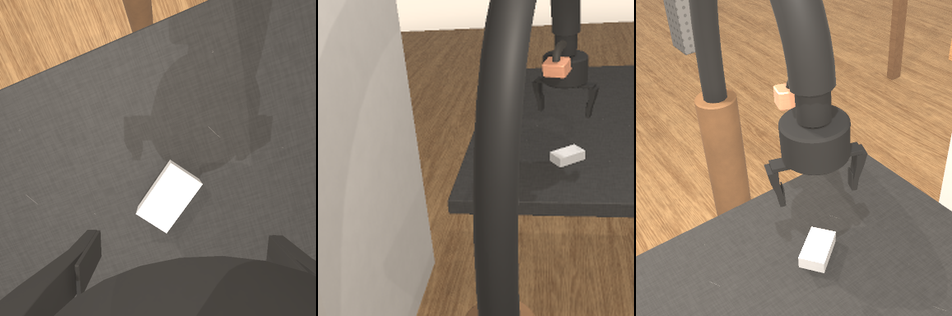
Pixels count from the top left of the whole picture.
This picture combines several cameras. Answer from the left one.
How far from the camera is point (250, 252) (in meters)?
0.219

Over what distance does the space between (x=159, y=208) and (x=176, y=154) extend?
0.182ft

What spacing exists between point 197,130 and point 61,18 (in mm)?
1041

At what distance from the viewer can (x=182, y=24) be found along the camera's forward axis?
0.183m

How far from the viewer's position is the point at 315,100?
193 mm

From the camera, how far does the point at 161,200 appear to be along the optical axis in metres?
0.191

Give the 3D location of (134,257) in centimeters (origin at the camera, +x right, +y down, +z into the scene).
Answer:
(-2.6, 11.1, 22.2)

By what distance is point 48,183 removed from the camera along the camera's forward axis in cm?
21.0

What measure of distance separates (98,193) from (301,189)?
21.1cm

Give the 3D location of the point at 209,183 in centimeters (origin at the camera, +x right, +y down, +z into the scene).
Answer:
(5.3, 2.7, 20.7)

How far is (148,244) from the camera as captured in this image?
21.9cm

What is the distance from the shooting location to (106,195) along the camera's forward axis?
211mm

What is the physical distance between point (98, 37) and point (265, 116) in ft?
3.138

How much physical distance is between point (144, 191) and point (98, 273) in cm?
11.2

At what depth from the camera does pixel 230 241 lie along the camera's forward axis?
217mm

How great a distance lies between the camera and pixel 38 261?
8.86 inches

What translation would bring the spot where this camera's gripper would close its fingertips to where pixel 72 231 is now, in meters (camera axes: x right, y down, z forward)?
(-0.108, 0.035, 0.113)

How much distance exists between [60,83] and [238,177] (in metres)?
0.200

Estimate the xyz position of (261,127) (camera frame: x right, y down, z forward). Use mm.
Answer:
(101, -30, 197)
